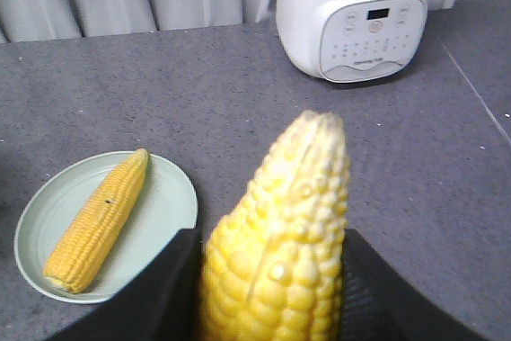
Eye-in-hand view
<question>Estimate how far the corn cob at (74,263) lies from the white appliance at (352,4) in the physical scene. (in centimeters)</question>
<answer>44.3 cm</answer>
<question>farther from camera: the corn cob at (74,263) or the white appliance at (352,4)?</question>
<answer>the white appliance</answer>
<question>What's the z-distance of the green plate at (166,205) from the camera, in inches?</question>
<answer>21.0 in</answer>
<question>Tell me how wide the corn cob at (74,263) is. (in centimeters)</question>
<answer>4.8 cm</answer>
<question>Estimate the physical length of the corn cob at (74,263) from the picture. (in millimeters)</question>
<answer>183 mm</answer>
